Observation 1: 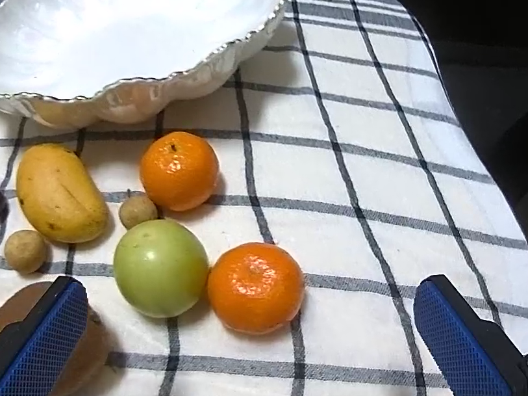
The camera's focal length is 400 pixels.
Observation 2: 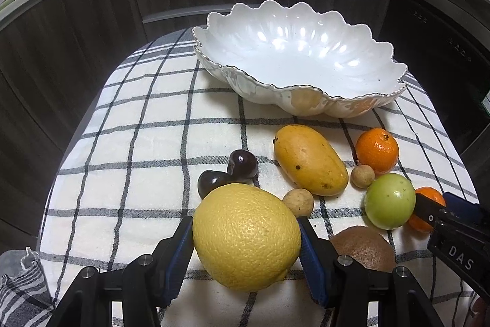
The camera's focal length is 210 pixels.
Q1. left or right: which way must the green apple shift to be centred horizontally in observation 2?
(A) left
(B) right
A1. A

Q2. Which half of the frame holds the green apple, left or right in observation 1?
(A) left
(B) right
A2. A

